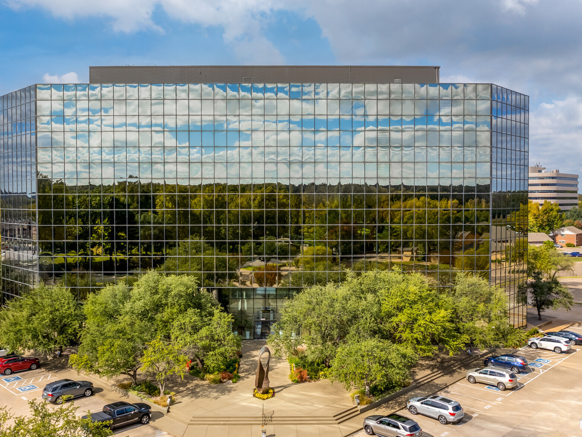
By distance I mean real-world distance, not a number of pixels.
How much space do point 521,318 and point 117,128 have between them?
4750 cm

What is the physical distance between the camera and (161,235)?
4120cm

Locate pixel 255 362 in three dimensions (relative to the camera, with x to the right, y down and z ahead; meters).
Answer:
(-3.13, 12.41, 36.48)

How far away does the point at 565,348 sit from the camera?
41050 mm

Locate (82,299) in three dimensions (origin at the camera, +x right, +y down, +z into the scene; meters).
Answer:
(-20.72, 8.04, 40.75)

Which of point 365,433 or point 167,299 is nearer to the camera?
point 365,433

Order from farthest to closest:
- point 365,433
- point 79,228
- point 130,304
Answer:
point 79,228 → point 130,304 → point 365,433

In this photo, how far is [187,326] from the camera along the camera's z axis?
30011 mm

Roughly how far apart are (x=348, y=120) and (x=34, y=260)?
3469cm

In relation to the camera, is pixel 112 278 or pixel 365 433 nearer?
pixel 365 433

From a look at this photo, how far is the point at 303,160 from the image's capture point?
139 ft

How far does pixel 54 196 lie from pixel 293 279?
82.8 feet

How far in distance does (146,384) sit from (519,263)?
132 ft

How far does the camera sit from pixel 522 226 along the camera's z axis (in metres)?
48.4

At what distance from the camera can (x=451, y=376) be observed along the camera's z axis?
3482 cm

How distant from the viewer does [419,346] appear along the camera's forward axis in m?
29.8

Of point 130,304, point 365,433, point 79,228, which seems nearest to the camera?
point 365,433

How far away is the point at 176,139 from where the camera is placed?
41.5 m

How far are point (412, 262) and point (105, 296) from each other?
29068 millimetres

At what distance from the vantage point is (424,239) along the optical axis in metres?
43.7

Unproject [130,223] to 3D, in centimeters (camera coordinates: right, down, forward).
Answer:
(-1591, 48, 4090)

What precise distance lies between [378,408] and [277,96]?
29.3m

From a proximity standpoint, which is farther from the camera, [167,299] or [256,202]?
[256,202]
